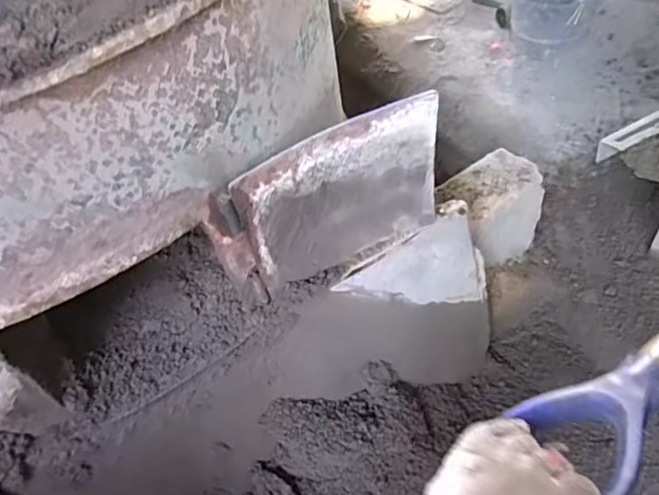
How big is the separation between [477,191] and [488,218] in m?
0.100

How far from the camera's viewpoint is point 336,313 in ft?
3.655

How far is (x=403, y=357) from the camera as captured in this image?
1.254 meters

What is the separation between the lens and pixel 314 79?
991 mm

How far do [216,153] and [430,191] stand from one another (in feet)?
1.485

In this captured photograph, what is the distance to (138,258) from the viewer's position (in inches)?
31.05

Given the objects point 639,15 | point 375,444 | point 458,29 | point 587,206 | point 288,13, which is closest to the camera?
point 288,13

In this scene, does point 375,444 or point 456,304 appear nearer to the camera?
point 375,444

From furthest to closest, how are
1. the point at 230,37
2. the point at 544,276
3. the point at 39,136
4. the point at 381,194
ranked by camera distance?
the point at 544,276
the point at 381,194
the point at 230,37
the point at 39,136

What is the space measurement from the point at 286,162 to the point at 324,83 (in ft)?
0.890

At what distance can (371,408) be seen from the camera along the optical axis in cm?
120.7

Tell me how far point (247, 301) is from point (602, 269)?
1038 mm

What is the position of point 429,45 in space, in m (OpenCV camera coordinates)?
(0.422, -0.841, 2.226)

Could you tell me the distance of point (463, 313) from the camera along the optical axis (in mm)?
1306

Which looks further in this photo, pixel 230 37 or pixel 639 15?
pixel 639 15

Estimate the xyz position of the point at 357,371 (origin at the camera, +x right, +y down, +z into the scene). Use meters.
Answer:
(0.065, 0.286, 1.197)

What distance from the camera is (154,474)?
1.043 m

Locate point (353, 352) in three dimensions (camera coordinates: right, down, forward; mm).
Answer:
(55, 237, 1174)

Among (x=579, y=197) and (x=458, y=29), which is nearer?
(x=579, y=197)

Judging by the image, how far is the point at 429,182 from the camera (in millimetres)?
1045

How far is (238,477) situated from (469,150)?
1313 mm

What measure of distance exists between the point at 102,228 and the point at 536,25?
69.12 inches

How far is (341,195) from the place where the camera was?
3.211 feet
